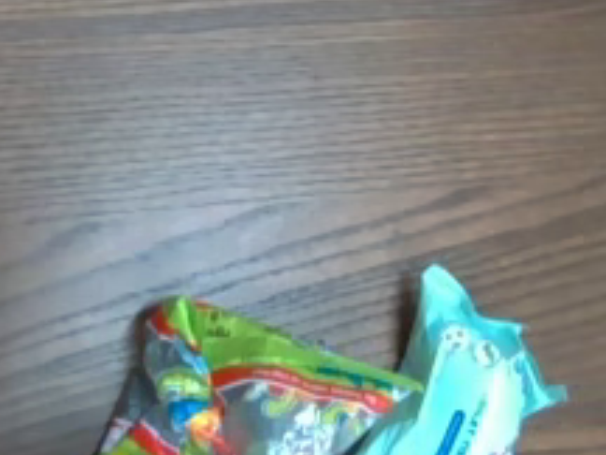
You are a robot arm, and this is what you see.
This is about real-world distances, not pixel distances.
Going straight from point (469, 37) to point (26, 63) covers 21.3 cm.
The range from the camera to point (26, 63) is 40.2 cm.
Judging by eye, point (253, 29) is 43.3 cm from the camera.
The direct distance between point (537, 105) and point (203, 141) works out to 17.0 cm.
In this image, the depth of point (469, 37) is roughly 46.3 cm.
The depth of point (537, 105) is 46.9 cm.
